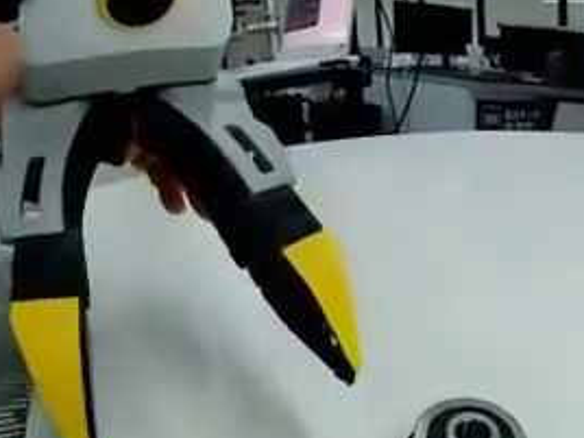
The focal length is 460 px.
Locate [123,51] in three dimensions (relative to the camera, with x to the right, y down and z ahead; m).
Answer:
(-0.056, -0.061, 0.146)

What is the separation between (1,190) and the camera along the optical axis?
131 millimetres

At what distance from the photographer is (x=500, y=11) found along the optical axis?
11.400 ft

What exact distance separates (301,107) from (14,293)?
3.360 metres

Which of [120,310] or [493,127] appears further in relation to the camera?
[493,127]

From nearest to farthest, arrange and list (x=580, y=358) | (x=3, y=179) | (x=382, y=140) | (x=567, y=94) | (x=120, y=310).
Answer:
(x=3, y=179)
(x=580, y=358)
(x=120, y=310)
(x=382, y=140)
(x=567, y=94)

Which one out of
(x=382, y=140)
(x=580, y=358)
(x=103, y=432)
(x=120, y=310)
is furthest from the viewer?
(x=382, y=140)

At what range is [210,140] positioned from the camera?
0.168 m

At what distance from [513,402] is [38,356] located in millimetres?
182

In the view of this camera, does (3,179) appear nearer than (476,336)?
Yes

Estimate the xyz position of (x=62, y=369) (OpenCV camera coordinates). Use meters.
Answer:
(-0.062, 0.038, 0.108)

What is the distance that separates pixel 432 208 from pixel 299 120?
3.070 m

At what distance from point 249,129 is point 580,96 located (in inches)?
94.74

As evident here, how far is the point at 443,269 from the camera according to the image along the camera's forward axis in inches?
11.38

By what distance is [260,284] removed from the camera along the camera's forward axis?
0.522 feet

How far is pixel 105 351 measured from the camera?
0.231 meters

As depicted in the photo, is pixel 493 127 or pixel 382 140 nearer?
pixel 382 140

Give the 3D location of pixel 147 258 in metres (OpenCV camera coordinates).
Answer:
(-0.111, 0.027, 0.342)

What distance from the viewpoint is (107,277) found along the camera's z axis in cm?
32.0

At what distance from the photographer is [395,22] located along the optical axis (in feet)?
7.828

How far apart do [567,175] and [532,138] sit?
8.68 inches

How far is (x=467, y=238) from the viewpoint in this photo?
0.331 meters

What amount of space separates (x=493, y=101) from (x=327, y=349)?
2.132 m
